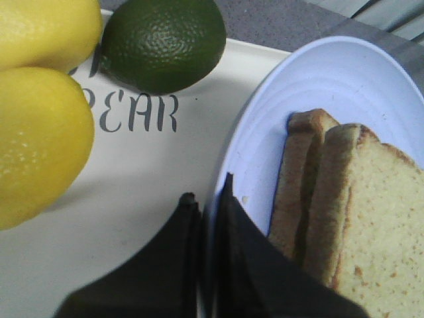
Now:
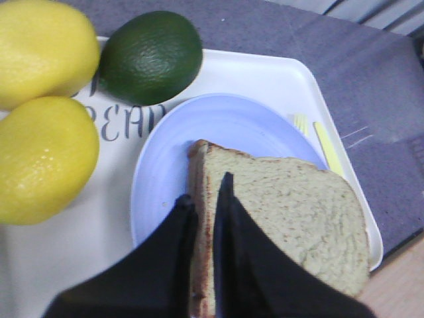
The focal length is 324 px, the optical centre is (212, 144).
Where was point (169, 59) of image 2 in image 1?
[187, 39]
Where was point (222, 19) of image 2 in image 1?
[245, 10]
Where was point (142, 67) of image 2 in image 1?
[154, 45]
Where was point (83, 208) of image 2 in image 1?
[68, 211]
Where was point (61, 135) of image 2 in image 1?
[43, 115]
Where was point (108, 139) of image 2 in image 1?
[107, 129]
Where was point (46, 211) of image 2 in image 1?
[15, 213]
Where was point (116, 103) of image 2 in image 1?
[121, 88]
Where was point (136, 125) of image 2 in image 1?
[143, 116]
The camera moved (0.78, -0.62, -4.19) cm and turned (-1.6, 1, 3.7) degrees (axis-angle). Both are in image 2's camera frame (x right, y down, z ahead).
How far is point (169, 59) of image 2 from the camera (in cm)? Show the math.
Match in image 1: (187, 39)
Lens distortion: small
Without the rotation = (187, 39) rotated by (1.6, -1, -3.7) degrees = (174, 31)
Shift in y = 31 - 59 = -28 px
Pixels from centre = 31 - 144 = -113 px
Depth = (focal length * move down - pixels from centre * move ahead) / shift = (324 * (-0.62) - (-113) * (-4.19)) / (-28) = (-200.88 - 473.47) / (-28) = -674.35 / (-28) = 24.1 cm
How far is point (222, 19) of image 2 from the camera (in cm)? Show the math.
Match in image 1: (245, 10)
Lens distortion: small
Without the rotation = (245, 10) rotated by (1.6, -1, -3.7) degrees = (231, -2)
Shift in y = -2 - 19 = -21 px
Pixels from centre = -2 - 144 = -146 px
Depth = (focal length * move down - pixels from centre * move ahead) / shift = (324 * (-0.62) - (-146) * (-4.19)) / (-21) = (-200.88 - 611.74) / (-21) = -812.62 / (-21) = 38.7 cm
